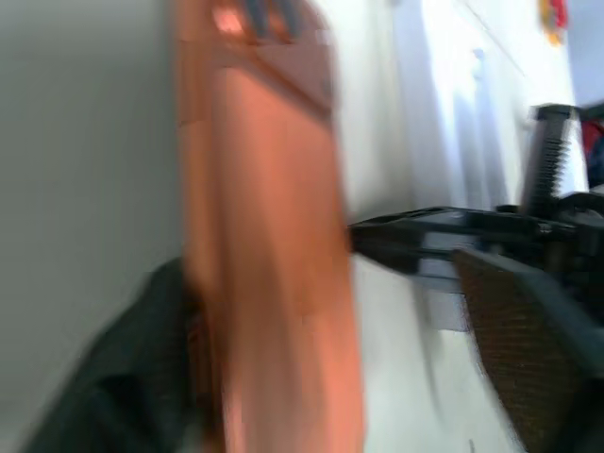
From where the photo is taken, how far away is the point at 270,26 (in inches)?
4.09

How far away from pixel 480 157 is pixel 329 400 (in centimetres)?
21.8

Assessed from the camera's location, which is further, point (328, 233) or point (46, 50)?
point (328, 233)

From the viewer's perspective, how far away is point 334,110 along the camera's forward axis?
0.14m

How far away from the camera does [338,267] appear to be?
0.13 m

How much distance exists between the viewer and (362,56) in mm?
187

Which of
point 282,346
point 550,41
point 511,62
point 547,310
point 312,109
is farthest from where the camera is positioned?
point 550,41

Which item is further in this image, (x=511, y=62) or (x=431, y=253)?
(x=511, y=62)

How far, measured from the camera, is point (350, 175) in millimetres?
169

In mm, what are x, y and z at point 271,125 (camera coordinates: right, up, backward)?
(-9, 29, -105)

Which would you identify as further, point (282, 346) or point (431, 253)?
point (431, 253)

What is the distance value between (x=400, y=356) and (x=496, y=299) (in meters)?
0.11

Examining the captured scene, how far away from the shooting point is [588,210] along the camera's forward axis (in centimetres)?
15.2

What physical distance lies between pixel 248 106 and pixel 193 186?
29mm

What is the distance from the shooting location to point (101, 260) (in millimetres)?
82

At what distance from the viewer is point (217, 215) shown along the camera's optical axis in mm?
80

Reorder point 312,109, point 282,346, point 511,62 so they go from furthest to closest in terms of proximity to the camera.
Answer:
1. point 511,62
2. point 312,109
3. point 282,346

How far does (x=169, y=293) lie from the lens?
7.2 centimetres

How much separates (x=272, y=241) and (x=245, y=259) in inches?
0.58

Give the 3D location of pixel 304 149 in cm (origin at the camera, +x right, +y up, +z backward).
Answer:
(0.1, 2.6, -12.2)

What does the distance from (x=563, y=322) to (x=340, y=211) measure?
0.287 ft

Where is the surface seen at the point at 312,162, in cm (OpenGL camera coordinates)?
(0.4, 2.2, -12.6)

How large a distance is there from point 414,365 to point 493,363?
0.12 m
